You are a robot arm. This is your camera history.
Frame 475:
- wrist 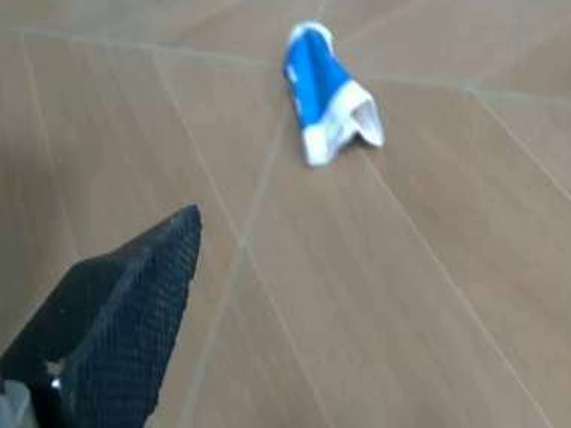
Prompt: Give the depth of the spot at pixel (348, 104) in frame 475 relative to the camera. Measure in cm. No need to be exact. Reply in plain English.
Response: The camera is 45 cm from the spot at pixel (348, 104) in frame 475.

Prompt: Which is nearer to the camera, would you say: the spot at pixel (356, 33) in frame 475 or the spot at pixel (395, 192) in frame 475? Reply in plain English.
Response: The spot at pixel (395, 192) in frame 475.

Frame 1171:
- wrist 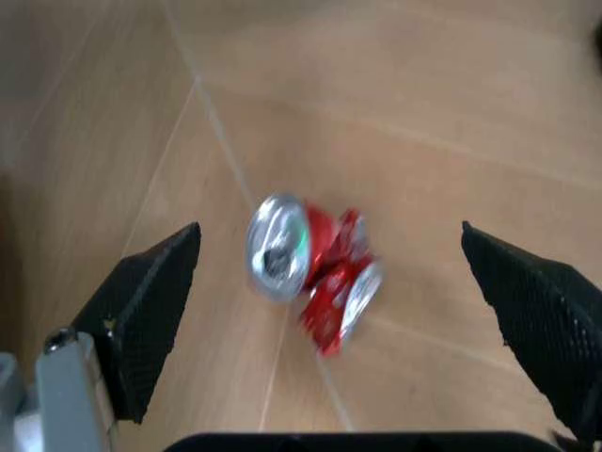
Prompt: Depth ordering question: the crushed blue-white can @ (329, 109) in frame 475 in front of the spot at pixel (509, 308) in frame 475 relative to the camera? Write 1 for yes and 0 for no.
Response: 0

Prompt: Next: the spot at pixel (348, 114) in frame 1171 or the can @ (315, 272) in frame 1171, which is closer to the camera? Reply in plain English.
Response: The can @ (315, 272) in frame 1171.

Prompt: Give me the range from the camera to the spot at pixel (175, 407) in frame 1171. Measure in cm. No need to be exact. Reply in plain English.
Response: 22 cm.

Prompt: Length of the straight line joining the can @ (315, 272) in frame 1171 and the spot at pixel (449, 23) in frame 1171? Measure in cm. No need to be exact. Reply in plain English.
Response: 28 cm or so.

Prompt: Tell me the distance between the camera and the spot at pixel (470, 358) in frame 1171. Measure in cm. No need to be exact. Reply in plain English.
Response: I'd estimate 22 cm.

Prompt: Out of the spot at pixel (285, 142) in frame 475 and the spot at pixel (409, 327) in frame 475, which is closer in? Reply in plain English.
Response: It looks like the spot at pixel (409, 327) in frame 475 is nearer.

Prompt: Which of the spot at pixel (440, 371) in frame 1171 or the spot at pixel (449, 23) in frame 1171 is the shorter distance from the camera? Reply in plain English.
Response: Looks like the spot at pixel (440, 371) in frame 1171.

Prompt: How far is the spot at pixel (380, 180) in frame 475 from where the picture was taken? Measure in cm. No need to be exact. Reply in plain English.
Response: 48 cm.

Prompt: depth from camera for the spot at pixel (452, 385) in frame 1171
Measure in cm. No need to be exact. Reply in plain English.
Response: About 21 cm.

